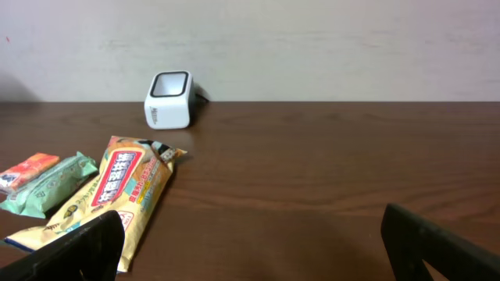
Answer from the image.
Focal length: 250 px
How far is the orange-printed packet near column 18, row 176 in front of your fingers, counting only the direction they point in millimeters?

Looks like 232 mm.

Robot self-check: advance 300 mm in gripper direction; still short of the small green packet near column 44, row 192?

no

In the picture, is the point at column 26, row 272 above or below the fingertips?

The point at column 26, row 272 appears below the fingertips in the picture.

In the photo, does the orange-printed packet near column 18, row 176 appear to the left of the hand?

yes

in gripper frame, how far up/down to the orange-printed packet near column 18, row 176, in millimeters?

Shift 127 mm down.

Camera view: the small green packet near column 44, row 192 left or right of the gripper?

Left, I think.

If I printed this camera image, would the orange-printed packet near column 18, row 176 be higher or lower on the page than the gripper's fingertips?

The orange-printed packet near column 18, row 176 is higher in the camera image.

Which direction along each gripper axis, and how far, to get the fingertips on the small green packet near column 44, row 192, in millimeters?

Go 261 mm left, 124 mm down and 190 mm forward.

